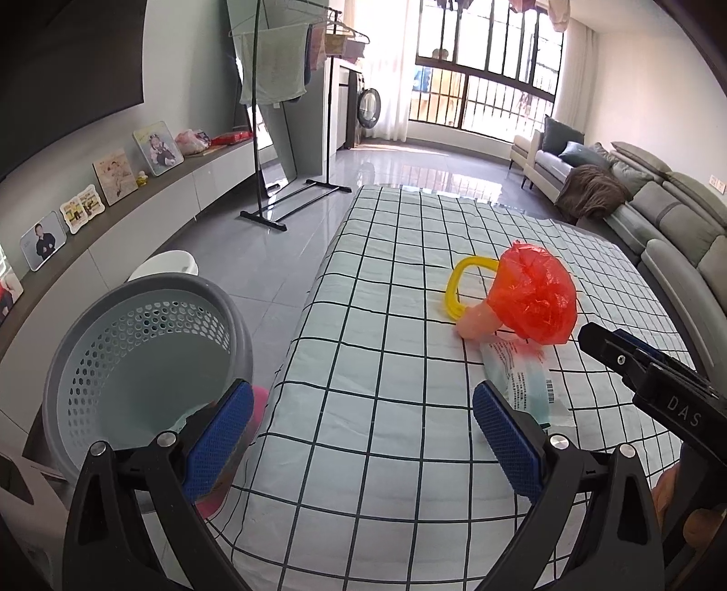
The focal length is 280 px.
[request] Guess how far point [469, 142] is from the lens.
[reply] About 2.8 m.
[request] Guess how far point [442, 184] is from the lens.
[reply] About 2.0 m.
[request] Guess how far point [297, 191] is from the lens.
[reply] About 1.6 m.
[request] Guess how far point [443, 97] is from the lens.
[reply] About 2.6 m.
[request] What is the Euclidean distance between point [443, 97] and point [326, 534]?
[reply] About 3.8 m.
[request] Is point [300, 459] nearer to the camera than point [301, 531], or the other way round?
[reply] Point [301, 531].
